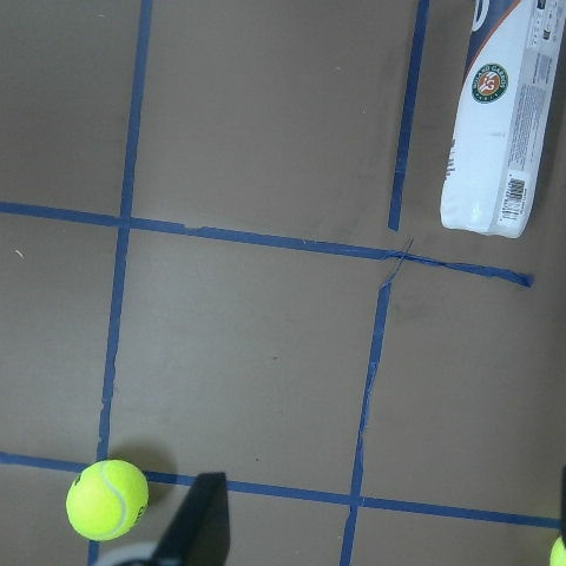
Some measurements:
Question: The yellow-green ball seen at (107, 498) - up or down from the tool axis in the wrist image? Use a full sentence.
Answer: In the wrist camera image, pointing straight at the yellow-green ball seen at (107, 498) requires the gripper to move down.

Question: How far is the yellow-green ball seen at (107, 498) laterally from where the fingertips are? Use a full sentence.
Answer: Compared with the fingertips, the yellow-green ball seen at (107, 498) sits off to the side by 221 mm left.

Question: Along the approach direction, how far is the yellow-green ball seen at (107, 498) past the fingertips? Use a full sentence.
Answer: Counting only the direction the gripper points, the yellow-green ball seen at (107, 498) is ahead of the jaw tips by 287 mm.

